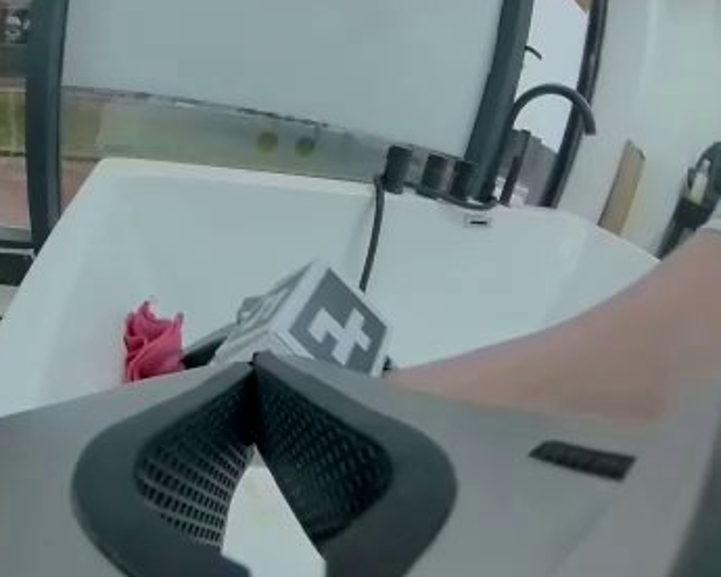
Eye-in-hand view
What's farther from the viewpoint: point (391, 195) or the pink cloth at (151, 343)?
point (391, 195)

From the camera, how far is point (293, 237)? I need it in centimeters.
45.0

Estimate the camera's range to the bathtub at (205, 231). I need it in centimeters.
36.6

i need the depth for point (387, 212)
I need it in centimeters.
53.7

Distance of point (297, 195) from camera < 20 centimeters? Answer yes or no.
no

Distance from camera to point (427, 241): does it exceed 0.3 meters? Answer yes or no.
yes

